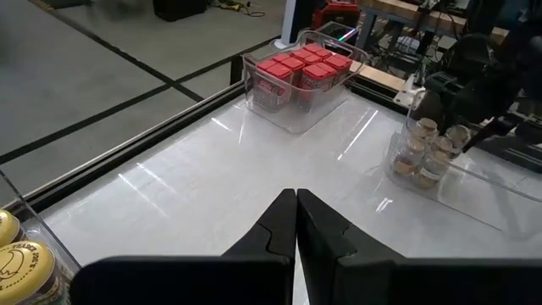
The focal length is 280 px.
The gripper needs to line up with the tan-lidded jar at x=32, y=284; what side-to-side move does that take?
left: 19.1 cm

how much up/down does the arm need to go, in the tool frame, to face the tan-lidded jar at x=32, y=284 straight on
down: 10.6 cm

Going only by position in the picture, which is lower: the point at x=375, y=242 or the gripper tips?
the point at x=375, y=242

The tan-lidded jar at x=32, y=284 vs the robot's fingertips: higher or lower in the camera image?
lower

